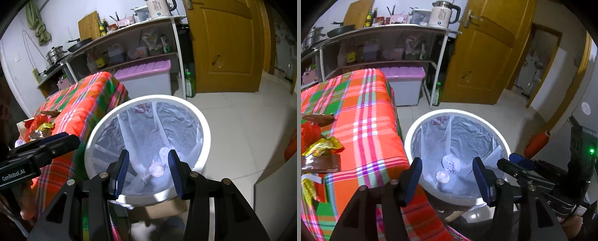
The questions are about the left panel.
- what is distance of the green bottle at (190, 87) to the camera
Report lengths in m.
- Approximately 0.909 m.
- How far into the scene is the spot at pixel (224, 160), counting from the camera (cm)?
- Close to 53.7 cm.
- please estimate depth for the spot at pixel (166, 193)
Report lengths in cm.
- 12.1 cm, roughly.
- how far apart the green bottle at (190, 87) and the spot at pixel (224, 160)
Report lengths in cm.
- About 65.6 cm, straight-line.
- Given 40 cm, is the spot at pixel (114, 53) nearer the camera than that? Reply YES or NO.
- NO.
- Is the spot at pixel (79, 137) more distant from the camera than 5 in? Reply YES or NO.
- YES.
